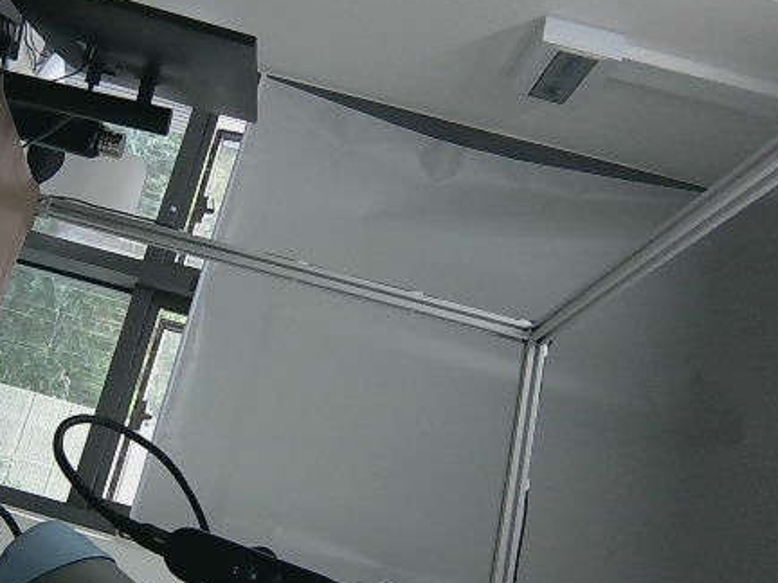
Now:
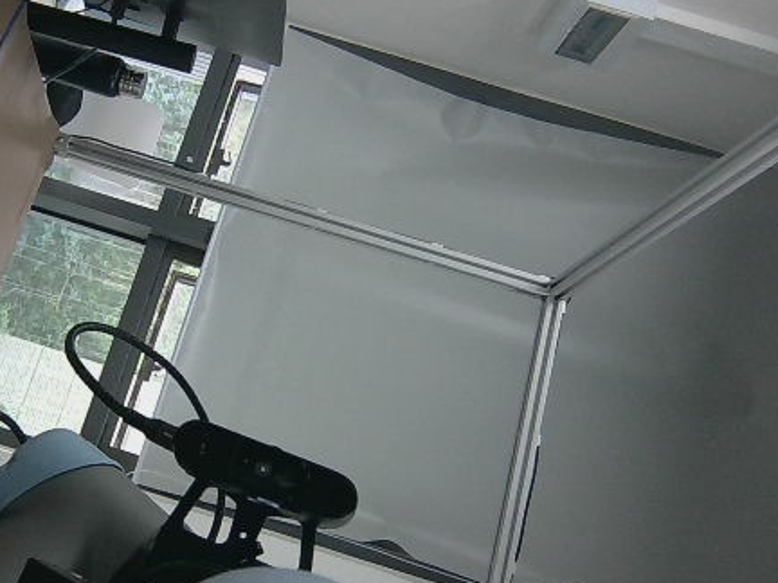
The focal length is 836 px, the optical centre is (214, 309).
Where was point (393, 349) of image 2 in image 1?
[382, 391]
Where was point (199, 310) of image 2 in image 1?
[187, 357]
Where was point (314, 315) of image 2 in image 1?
[302, 359]
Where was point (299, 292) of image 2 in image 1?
[287, 336]
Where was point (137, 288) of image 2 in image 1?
[125, 337]
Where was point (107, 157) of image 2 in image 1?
[89, 217]
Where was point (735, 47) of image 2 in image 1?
[703, 84]
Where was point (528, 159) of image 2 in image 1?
[508, 197]
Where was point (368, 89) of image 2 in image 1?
[347, 134]
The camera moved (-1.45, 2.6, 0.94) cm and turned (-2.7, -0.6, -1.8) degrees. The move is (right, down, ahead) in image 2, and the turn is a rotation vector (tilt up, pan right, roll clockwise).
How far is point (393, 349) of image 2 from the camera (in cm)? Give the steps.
In image 1: (382, 391)
Lens distortion: small
Without the rotation = (382, 391) rotated by (2.7, 0.6, 1.8) degrees = (388, 357)
Parallax in y = 357 - 349 = 8 px, too small to triangulate
Depth by eye: about 272.8 cm
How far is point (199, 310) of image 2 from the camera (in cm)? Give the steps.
In image 1: (187, 357)
Lens distortion: small
Without the rotation = (187, 357) rotated by (2.7, 0.6, 1.8) degrees = (195, 317)
Parallax in y = 317 - 310 = 7 px, too small to triangulate
Depth by eye: about 273.5 cm
